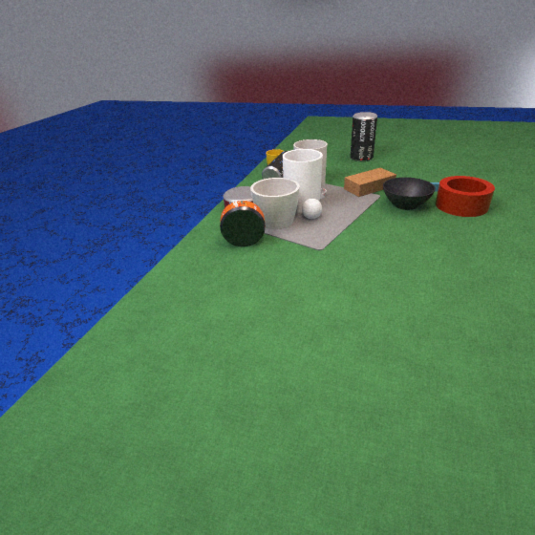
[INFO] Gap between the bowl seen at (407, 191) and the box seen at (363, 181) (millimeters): 35
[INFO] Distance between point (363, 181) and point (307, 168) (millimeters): 176
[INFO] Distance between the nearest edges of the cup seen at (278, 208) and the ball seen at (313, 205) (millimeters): 14
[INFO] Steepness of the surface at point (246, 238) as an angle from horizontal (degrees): 90
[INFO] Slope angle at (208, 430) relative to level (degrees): 0
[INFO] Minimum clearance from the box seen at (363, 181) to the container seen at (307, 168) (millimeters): 91
